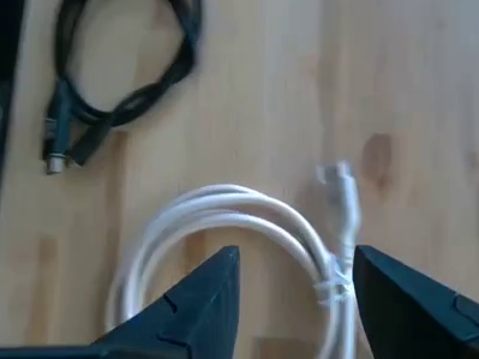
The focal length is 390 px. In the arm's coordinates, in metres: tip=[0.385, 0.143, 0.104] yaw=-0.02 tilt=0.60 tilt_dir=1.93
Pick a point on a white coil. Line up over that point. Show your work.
White coil: pixel (256, 213)
Spot straight below the gripper: (332, 265)
Error right in the image ≈ -0.044 m
Error up in the image ≈ 0.030 m
Image right, in the arm's axes = (cos(yaw), sin(yaw)) = (cos(-0.02), sin(-0.02)) = (1.000, -0.020)
Image up, in the arm's axes = (-sin(yaw), cos(yaw)) = (0.020, 1.000)
Move = error right · image right + error up · image up = -0.044 · (1.000, -0.020) + 0.030 · (0.020, 1.000) = (-0.043, 0.031) m
New position = tip + move = (0.385, 0.143) + (-0.043, 0.031) = (0.342, 0.174) m
Distance to move = √((-0.043)² + 0.031²) = 0.053 m
Lined up already (within 0.02 m)? 0.053 ≥ 0.02, so no
